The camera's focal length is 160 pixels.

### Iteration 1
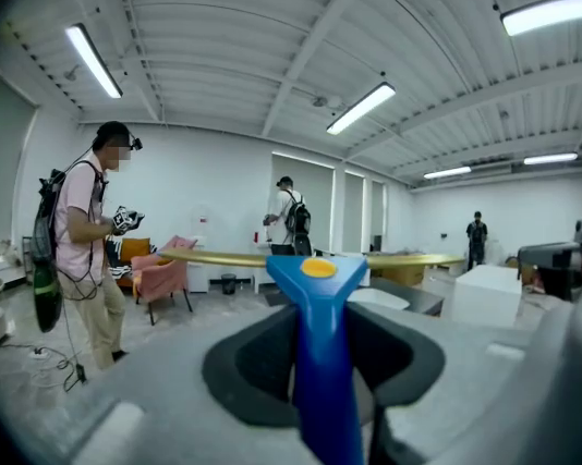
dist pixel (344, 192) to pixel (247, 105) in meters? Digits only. 2.72
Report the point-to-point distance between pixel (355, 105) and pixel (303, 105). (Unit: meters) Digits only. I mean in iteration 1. 0.83

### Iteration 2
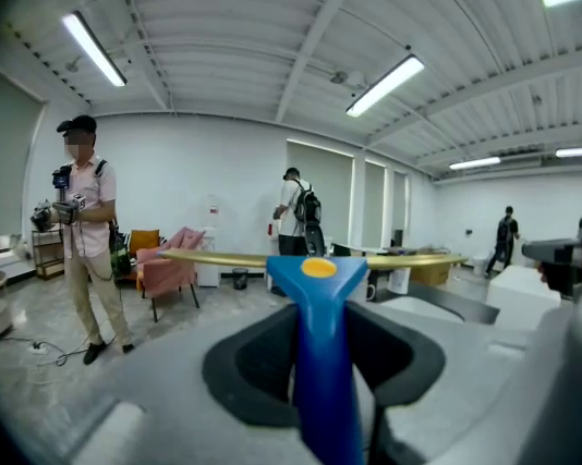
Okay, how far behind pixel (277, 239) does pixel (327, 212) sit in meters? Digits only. 0.72
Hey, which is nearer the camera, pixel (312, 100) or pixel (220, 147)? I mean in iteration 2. pixel (312, 100)
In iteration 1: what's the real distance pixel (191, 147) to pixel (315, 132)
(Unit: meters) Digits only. 2.20
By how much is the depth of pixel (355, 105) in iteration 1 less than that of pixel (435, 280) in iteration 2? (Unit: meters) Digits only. 0.59
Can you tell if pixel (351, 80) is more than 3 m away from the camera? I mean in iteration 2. Nope.
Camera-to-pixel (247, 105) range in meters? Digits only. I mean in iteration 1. 2.07
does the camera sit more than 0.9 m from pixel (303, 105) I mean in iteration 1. Yep.
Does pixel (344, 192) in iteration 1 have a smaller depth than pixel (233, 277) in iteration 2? Nope.
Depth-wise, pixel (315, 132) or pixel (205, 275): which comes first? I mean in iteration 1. pixel (205, 275)
